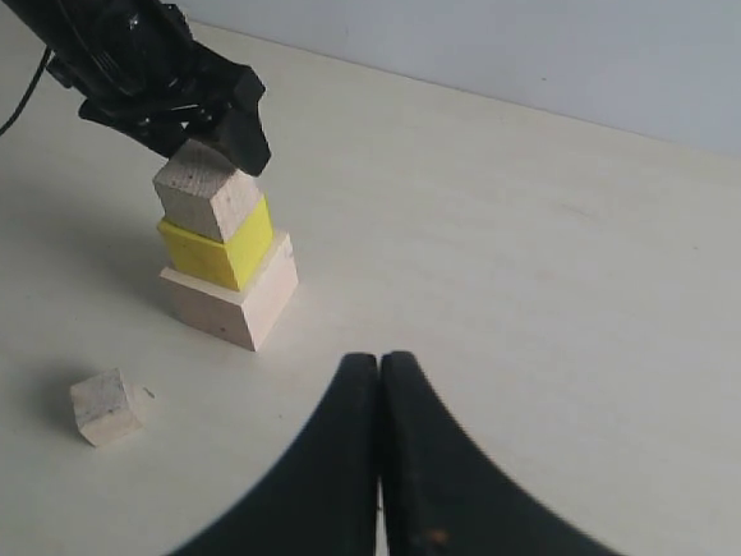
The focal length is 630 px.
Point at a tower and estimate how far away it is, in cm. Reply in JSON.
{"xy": [226, 256], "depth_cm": 46.7}
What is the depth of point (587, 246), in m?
0.63
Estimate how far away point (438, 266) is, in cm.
61.8
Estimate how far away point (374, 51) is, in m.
0.80
